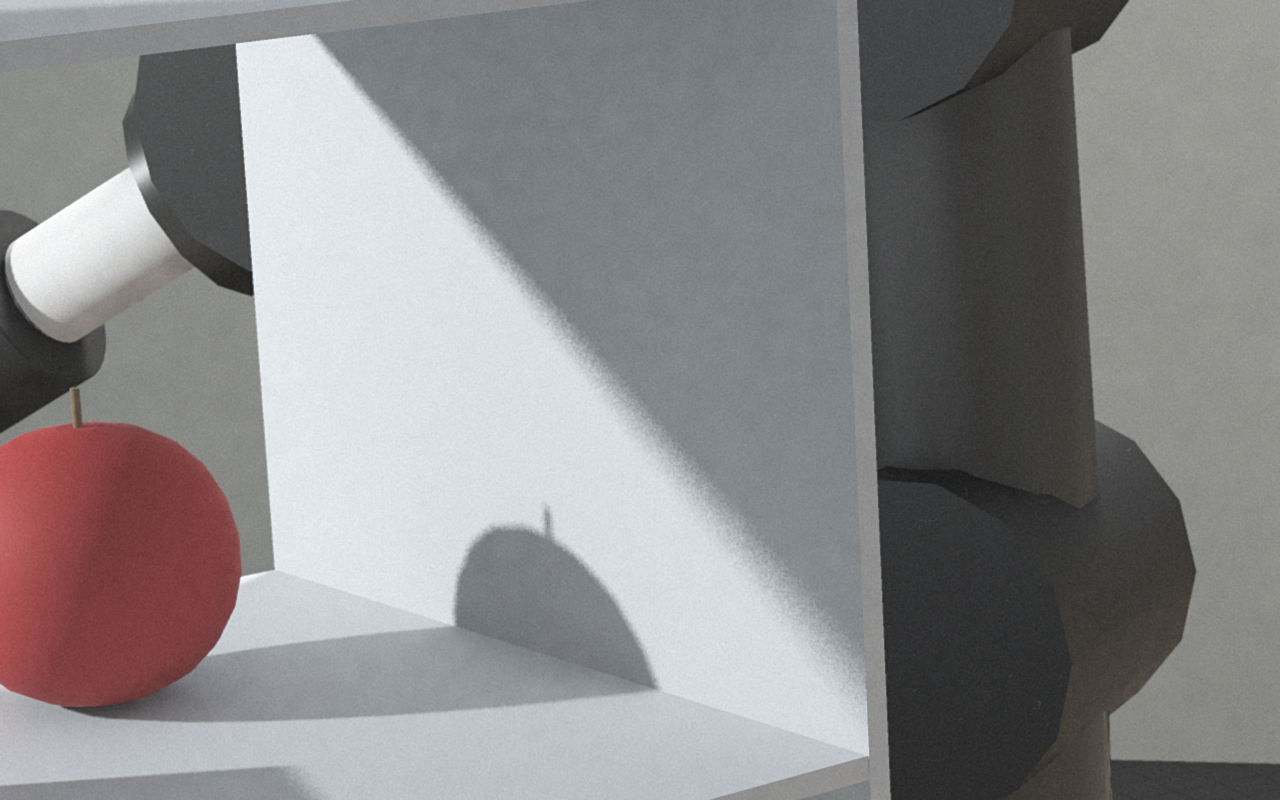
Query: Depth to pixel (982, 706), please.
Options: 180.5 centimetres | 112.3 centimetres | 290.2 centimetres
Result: 112.3 centimetres
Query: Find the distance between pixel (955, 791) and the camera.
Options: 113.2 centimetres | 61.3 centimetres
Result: 113.2 centimetres
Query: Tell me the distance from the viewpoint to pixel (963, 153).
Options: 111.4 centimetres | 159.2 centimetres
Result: 111.4 centimetres
